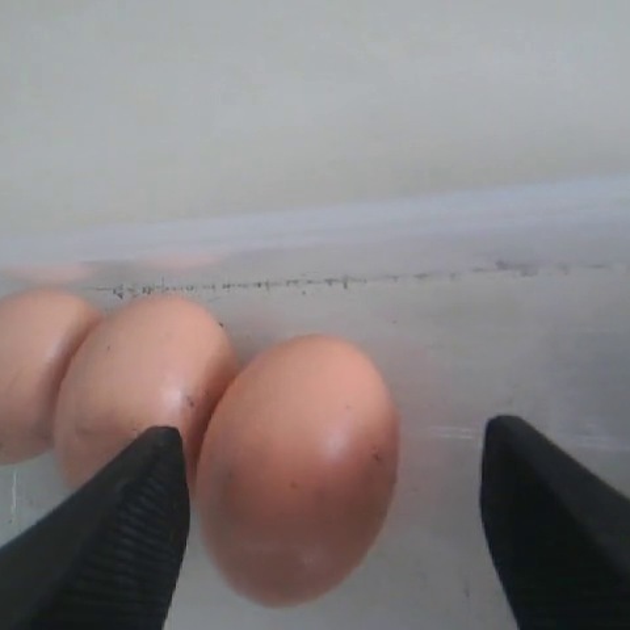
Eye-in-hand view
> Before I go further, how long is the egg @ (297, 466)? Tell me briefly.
That's around 55 mm.
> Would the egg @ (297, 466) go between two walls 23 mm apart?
Nope
